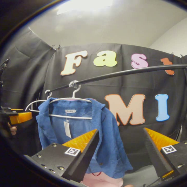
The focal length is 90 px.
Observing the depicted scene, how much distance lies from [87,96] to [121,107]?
297mm

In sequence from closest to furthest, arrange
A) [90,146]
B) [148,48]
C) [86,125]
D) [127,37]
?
[90,146] < [86,125] < [148,48] < [127,37]

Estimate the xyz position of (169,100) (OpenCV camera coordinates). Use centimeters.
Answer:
(72.3, 8.2, 56.0)

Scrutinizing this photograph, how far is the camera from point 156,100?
0.594 m

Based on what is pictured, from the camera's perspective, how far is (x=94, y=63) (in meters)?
0.790

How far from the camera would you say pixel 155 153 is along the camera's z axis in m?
0.048

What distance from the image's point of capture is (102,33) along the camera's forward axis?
128.9cm

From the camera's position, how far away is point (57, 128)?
362 millimetres

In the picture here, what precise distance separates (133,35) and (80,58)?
1476 millimetres

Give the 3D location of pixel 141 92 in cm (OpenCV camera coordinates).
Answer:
(41.3, -0.8, 63.4)

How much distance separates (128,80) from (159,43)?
5.283ft

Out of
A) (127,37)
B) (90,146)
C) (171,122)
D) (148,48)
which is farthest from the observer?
(127,37)

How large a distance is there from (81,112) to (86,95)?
0.335 meters

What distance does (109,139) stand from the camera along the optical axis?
323 mm

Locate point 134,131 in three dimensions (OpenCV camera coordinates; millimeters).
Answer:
(320, 369, 569)

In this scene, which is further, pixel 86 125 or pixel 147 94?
pixel 147 94

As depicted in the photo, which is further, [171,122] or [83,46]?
[83,46]

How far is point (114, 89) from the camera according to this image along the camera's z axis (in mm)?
682

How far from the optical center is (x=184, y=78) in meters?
0.541

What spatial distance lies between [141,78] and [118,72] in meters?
0.549

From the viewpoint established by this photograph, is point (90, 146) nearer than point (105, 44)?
Yes

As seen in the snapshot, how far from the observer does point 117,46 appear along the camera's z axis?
2.734 feet

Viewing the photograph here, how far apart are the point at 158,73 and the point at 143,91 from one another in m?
0.313
